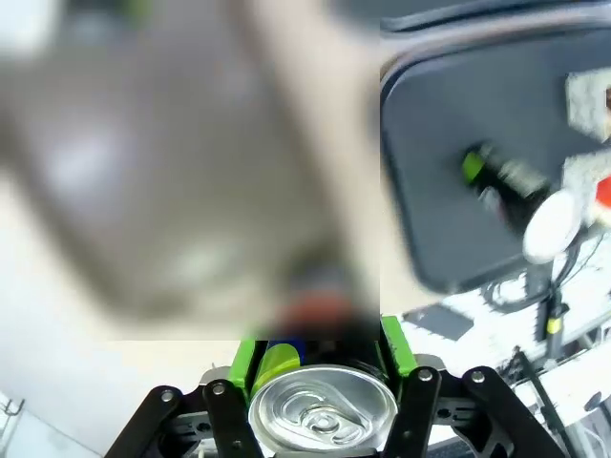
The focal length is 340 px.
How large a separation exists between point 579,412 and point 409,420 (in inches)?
58.26

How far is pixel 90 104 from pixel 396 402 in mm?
311

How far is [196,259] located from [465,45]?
31.9 cm

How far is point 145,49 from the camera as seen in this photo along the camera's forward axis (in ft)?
0.721

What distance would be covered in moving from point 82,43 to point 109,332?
35.0 cm

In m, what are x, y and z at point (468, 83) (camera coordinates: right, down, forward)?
(0.133, -0.139, 0.251)

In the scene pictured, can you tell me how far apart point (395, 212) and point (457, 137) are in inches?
3.60

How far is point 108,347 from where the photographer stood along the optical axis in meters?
0.413

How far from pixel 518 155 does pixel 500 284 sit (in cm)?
37.1

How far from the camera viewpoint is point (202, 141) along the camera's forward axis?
0.269 m

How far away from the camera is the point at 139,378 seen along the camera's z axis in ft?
1.495

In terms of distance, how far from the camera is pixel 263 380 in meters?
0.102

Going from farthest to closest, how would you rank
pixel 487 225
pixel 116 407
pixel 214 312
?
pixel 116 407, pixel 214 312, pixel 487 225

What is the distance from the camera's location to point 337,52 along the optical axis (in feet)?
0.779

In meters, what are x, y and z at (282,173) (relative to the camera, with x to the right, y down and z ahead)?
(-0.026, -0.063, 0.290)

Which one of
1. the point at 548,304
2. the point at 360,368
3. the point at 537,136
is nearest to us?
the point at 360,368

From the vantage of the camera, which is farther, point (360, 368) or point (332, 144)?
point (332, 144)

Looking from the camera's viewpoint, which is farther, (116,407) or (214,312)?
(116,407)

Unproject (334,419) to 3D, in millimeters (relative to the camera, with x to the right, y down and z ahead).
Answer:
(7, 57, 104)

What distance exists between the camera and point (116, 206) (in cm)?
29.5

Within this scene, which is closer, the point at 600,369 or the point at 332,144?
the point at 332,144

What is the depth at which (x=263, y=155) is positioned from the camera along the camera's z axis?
280 mm

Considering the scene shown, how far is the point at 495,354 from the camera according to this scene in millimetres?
723
